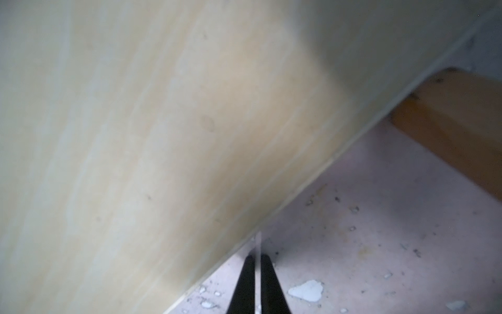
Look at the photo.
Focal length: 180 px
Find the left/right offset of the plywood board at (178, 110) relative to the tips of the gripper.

Best guess: 0.023 meters left.

